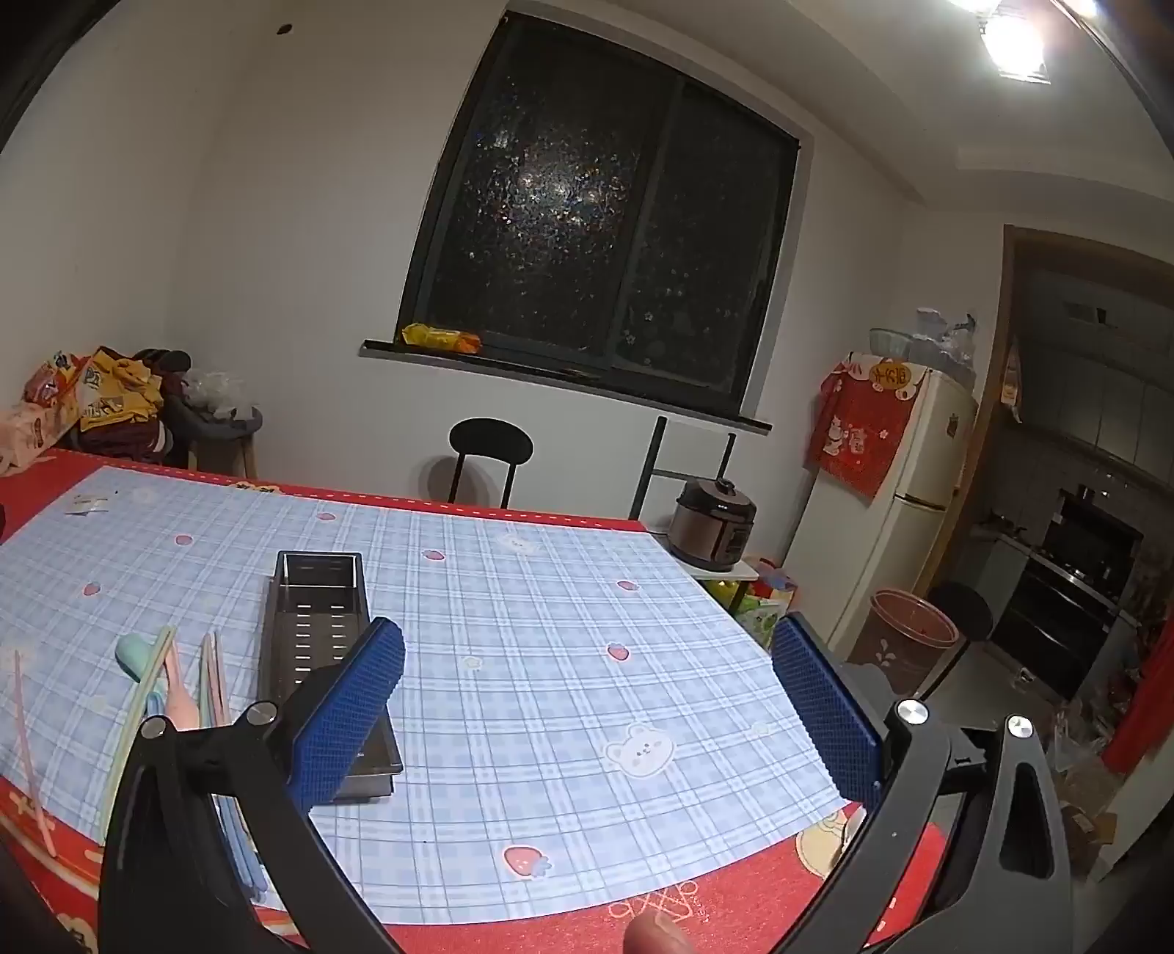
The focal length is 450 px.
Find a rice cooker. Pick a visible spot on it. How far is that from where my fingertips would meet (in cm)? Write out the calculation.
Where the fingertips would meet: pixel (587, 613), depth ≈ 12.9 cm
Rice cooker: pixel (711, 525), depth ≈ 142.6 cm
Forward = object depth - fingertip depth = 142.6 - 12.9 = 129.7 cm
Right of the fingertips ≈ 41.2 cm
Down from the fingertips ≈ 8.1 cm
Total distance = √(forward² + right² + down²) = √(129.7² + 41.2² + 8.1²) = 136.3 cm
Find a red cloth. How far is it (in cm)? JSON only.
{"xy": [862, 419], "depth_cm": 159.2}
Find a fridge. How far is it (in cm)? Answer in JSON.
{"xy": [853, 544], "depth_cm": 158.5}
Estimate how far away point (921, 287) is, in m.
1.697
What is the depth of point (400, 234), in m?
1.151
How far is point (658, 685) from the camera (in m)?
0.434
